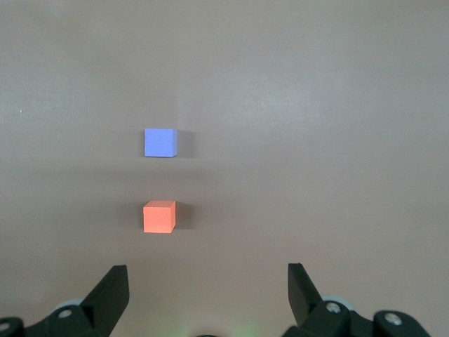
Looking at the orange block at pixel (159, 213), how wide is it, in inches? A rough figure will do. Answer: 3 in or so.
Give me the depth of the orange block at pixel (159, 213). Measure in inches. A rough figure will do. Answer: 24 in, roughly.
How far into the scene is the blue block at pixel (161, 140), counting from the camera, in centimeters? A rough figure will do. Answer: The depth is 58 cm.
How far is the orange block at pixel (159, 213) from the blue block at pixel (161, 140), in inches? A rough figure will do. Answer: 6 in or so.
